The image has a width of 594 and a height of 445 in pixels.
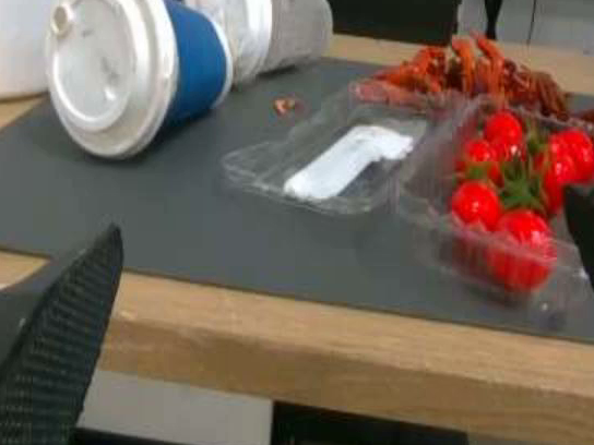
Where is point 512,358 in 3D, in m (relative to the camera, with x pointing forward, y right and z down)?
(0.223, 0.089, 0.042)

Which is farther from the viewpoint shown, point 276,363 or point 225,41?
point 225,41

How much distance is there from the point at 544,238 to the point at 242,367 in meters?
0.141

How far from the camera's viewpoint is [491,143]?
34.4 centimetres

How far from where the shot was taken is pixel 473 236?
0.782ft

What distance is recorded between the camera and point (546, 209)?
1.019 ft

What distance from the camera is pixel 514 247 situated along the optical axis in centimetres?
23.3

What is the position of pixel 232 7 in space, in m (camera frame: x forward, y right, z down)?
(0.428, -0.053, -0.133)

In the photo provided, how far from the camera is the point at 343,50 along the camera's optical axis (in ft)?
2.100

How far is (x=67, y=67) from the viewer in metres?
0.310

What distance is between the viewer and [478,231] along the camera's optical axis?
23.8cm

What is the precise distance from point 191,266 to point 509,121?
249mm

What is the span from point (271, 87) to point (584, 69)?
0.495 metres

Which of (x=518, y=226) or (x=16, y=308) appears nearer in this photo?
(x=16, y=308)

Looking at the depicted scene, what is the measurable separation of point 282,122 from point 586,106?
0.360 m

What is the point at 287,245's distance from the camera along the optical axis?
270mm

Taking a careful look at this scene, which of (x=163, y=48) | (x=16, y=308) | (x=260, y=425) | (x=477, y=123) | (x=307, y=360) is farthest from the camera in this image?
(x=260, y=425)

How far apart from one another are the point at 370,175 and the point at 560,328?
0.434 ft

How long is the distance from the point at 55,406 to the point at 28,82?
0.349 m

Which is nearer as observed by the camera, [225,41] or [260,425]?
[225,41]

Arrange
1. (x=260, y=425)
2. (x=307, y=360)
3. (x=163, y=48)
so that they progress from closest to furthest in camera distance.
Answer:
(x=307, y=360) → (x=163, y=48) → (x=260, y=425)

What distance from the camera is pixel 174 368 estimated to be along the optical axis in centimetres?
22.2

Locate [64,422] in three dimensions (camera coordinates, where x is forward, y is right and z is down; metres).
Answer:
(0.095, -0.041, 0.027)
